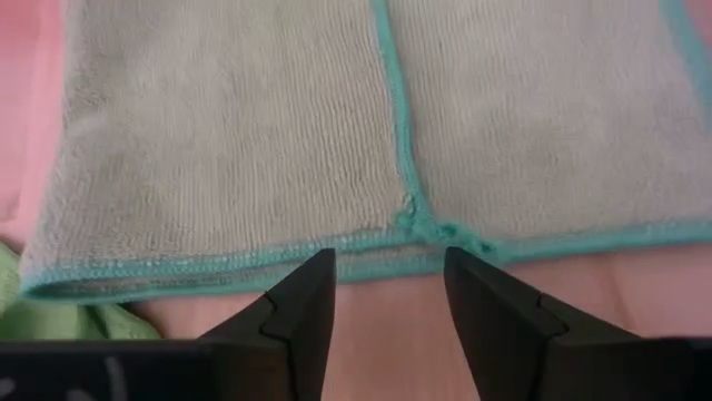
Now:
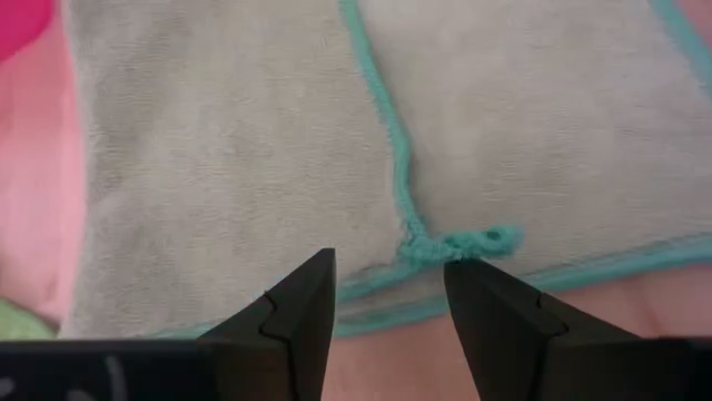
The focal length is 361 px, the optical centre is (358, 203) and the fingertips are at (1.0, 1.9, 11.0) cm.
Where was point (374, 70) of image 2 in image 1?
[386, 28]
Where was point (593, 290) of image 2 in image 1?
[567, 262]
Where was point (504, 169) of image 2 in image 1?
[502, 145]
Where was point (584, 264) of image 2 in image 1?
[563, 238]
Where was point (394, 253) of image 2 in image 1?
[391, 220]
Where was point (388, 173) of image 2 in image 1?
[390, 135]
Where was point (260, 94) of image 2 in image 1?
[264, 33]
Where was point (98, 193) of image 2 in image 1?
[76, 111]
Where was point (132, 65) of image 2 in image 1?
out of view
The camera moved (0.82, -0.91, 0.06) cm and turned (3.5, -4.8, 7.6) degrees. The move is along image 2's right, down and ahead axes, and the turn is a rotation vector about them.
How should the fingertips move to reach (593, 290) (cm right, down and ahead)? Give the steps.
In image 1: (567, 262)
Lens distortion: small
Corrected for the turn = (567, 262) rotated by (-3.5, 4.8, -7.6) degrees = (620, 257)
Disparity in y = 257 - 290 = -33 px
Pixels from centre = 257 - 203 = 54 px
Depth = (focal length * move down - pixels from centre * move ahead) / disparity = (361 * (-0.91) - 54 * 0.06) / (-33) = (-328.51 - 3.24) / (-33) = -331.75 / (-33) = 10.1 cm
Right of the camera = (x - centre x) * depth / focal length = (593 - 358) * 10.1 / 361 = 6.6 cm
Down from the camera = (y - centre y) * depth / focal length = (290 - 203) * 10.1 / 361 = 2.4 cm
Offset = (right, down, depth) - fingertips = (6.6, 2.4, 10.1) - (1.0, 1.9, 11.0) = (5.6, 0.5, -0.9) cm
Between the fingers? no
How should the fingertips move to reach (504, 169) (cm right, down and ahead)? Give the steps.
In image 1: (502, 145)
Lens distortion: small
Corrected for the turn = (502, 145) rotated by (-3.5, 4.8, -7.6) degrees = (529, 145)
Disparity in x = 529 - 504 = 25 px
Pixels from centre = 529 - 358 = 171 px
Depth = (focal length * move right - pixels from centre * move ahead) / disparity = (361 * 0.82 - 171 * 0.06) / 25 = (296.02 - 10.26) / 25 = 285.76 / 25 = 11.4 cm
Right of the camera = (x - centre x) * depth / focal length = (504 - 358) * 11.4 / 361 = 4.6 cm
Down from the camera = (y - centre y) * depth / focal length = (169 - 203) * 11.4 / 361 = -1.1 cm
Offset = (right, down, depth) - fingertips = (4.6, -1.1, 11.4) - (1.0, 1.9, 11.0) = (3.6, -3.0, 0.4) cm
Between the fingers? no
